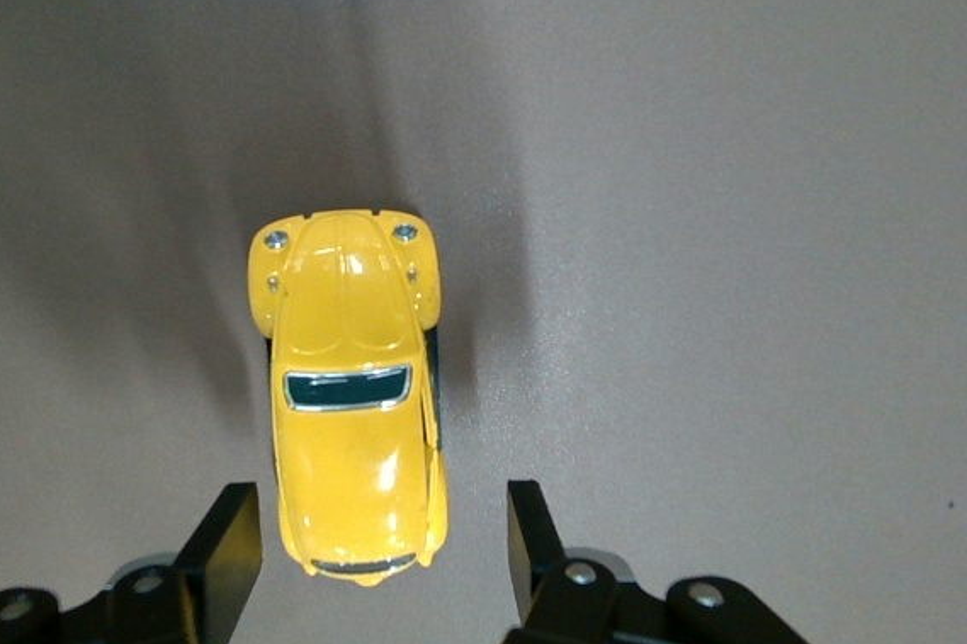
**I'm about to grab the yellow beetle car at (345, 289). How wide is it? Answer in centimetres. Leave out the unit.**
3.6

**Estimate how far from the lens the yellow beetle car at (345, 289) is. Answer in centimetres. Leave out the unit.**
14.1

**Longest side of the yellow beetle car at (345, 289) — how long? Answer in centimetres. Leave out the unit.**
8.6

